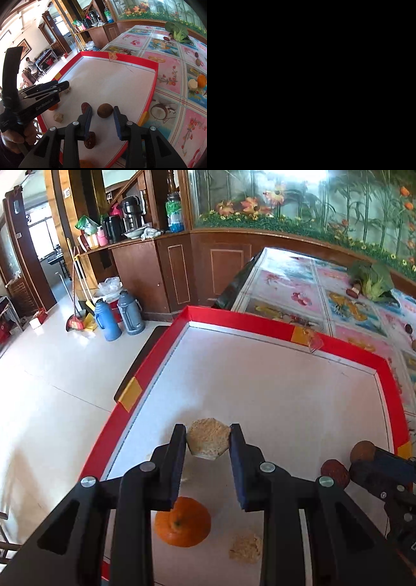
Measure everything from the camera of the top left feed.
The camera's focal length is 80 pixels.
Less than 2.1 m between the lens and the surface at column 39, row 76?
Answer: no
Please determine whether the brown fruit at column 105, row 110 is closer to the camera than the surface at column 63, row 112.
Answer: yes
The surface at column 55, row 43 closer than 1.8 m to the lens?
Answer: no
